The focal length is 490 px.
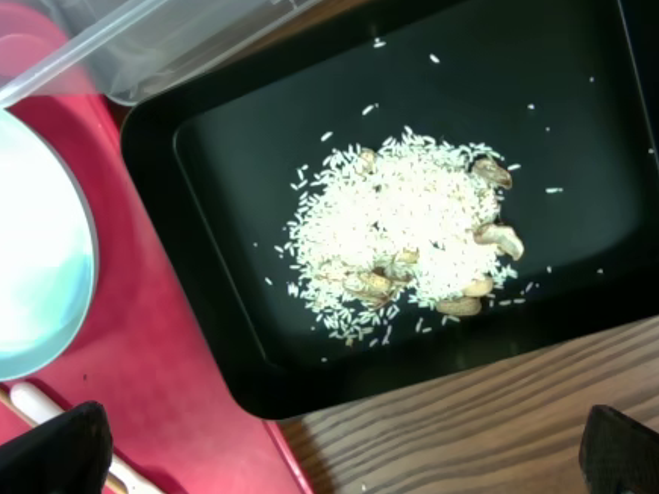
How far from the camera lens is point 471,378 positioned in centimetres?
29.8

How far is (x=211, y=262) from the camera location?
0.293 metres

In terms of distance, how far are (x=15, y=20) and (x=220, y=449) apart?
27.6cm

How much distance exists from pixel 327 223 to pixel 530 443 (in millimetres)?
188

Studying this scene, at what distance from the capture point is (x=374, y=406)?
31.2 centimetres

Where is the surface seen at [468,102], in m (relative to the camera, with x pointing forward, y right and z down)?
(0.257, 0.074, -0.076)

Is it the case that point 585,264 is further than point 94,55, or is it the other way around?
point 585,264

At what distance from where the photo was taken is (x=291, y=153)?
27.8 centimetres

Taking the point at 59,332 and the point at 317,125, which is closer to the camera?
the point at 317,125

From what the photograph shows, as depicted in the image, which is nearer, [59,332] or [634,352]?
[634,352]

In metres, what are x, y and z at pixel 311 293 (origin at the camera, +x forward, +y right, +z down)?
(0.297, -0.010, 0.028)

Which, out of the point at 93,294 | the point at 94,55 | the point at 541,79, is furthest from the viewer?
the point at 93,294

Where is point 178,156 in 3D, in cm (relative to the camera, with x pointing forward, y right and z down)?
(28.7, -8.7, -5.2)

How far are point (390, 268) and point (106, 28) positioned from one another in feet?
0.589

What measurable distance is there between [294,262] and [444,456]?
15.9cm

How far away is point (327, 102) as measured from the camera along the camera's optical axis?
268mm

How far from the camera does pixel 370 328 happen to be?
297mm

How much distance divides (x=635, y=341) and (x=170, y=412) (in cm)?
29.5

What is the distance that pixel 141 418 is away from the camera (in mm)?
338

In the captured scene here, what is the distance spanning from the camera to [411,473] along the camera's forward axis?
321 mm

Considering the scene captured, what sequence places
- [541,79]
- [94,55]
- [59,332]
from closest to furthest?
[94,55], [541,79], [59,332]

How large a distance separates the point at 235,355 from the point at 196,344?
0.040 m

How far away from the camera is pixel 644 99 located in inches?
9.57
